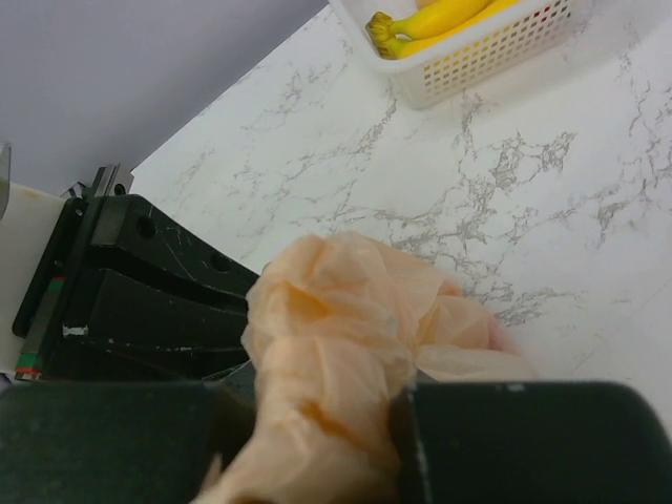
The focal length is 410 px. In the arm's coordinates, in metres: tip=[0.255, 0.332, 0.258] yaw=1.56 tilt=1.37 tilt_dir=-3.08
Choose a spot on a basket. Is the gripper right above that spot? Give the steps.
Basket: at (517, 34)
Spot straight below the gripper: (421, 404)
Error right in the picture ≈ 0.142 m
Error up in the picture ≈ 0.339 m
Picture right, in the arm's axes = (cos(yaw), sin(yaw)) = (cos(1.56), sin(1.56)) = (0.011, 1.000)
Picture up, in the arm's axes = (-sin(yaw), cos(yaw)) = (-1.000, 0.011)
Move = error right × picture right + error up × picture up = 0.142 × (0.011, 1.000) + 0.339 × (-1.000, 0.011) = (-0.337, 0.146) m
Target = tip + move = (0.255, 0.332) + (-0.337, 0.146) = (-0.082, 0.478) m
Length of the move = √((-0.337)² + 0.146²) = 0.367 m
Lined up (within 0.02 m)? 0.367 ≥ 0.02, so no
